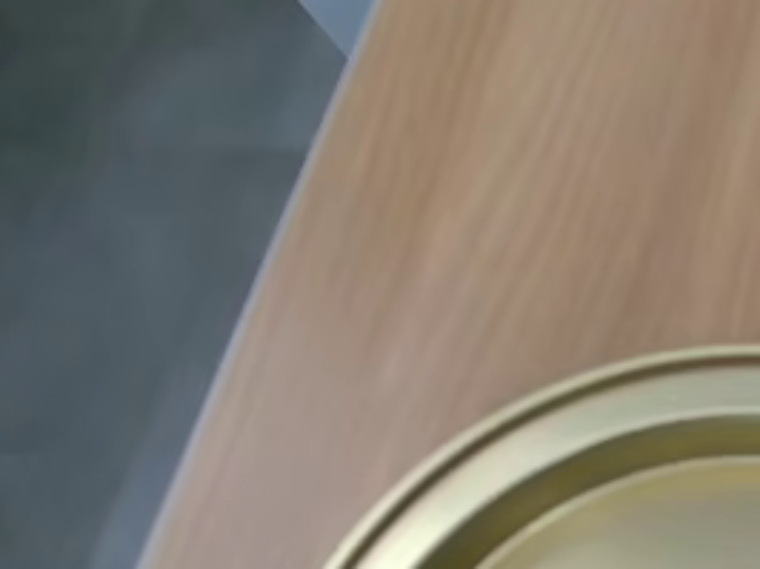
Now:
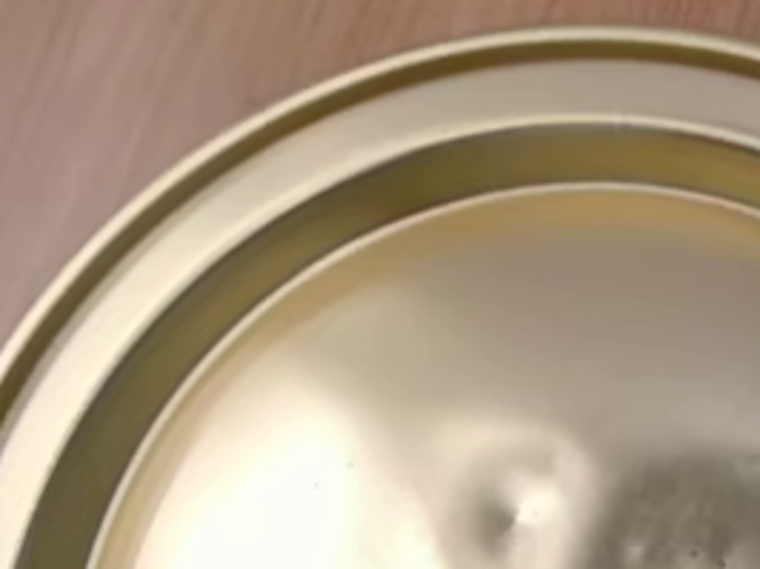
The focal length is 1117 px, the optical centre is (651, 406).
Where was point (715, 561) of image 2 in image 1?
out of view
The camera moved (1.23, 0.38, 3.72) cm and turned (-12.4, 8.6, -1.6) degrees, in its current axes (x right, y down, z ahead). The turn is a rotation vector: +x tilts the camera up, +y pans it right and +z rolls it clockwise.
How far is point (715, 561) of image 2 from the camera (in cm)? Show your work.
In image 1: out of view, so can't triangulate
Depth ≈ 14.8 cm
